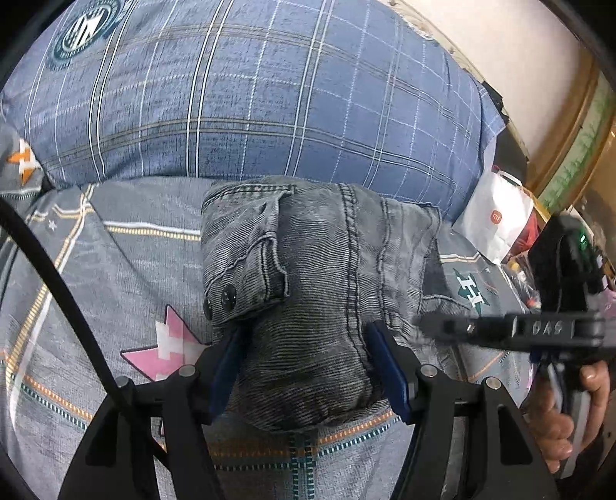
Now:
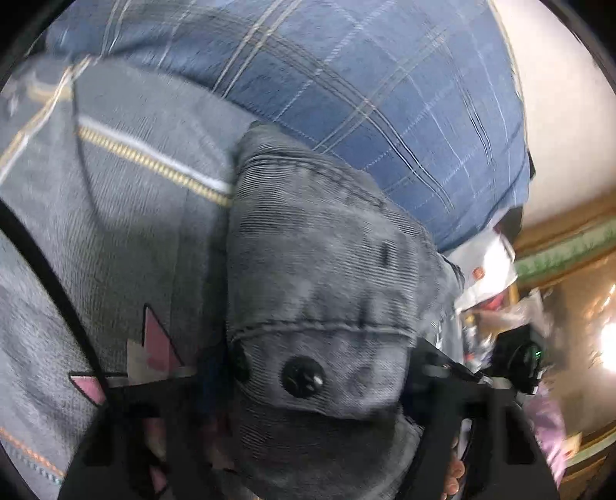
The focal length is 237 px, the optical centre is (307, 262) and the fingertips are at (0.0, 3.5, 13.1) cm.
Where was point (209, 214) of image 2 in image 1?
[199, 249]
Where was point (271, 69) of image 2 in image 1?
[216, 142]
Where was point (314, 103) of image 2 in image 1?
[259, 149]
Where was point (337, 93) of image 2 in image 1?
[270, 133]
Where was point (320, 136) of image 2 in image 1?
[281, 171]
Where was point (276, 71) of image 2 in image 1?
[220, 142]
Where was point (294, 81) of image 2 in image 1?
[236, 142]
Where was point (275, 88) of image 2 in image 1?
[227, 153]
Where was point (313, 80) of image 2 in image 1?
[247, 133]
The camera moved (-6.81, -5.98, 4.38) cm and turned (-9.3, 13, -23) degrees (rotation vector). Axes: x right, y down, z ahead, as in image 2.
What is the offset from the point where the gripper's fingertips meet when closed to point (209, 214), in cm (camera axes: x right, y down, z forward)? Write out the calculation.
Same point in image 1: (199, 249)
Lens distortion: too large to triangulate
Estimated depth ≈ 11.4 cm
Right of the camera ≈ -5.1 cm
Down from the camera ≈ -2.5 cm
Offset = (right, down, depth) − fingertips = (-5.1, -2.5, 11.4) − (0.0, 3.5, 13.1) = (-5.1, -6.0, -1.7) cm
Would closing now pinch that exact spot? no
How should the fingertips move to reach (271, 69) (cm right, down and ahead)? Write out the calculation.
Same point in image 1: (216, 142)
Lens distortion: noticeable, but triangulation still works here
Corrected for the turn = (216, 142) rotated by (9.3, -13, 23) degrees = (212, 27)
Shift in x = 212 − 271 = -59 px
Pixels from centre = 212 − 307 = -95 px
Depth = (focal length × move right − pixels from centre × move ahead) ÷ shift = (237 × (-6.81) − (-95) × 4.38) ÷ (-59) = (-1613.97 − (-416.1)) ÷ (-59) = -1197.87 ÷ (-59) = 20.3 cm
Right of the camera ≈ -4.1 cm
Down from the camera ≈ -22.3 cm
Offset = (right, down, depth) − fingertips = (-4.1, -22.3, 20.3) − (0.0, 3.5, 13.1) = (-4.1, -25.8, 7.2) cm
Would closing now pinch that exact spot? no
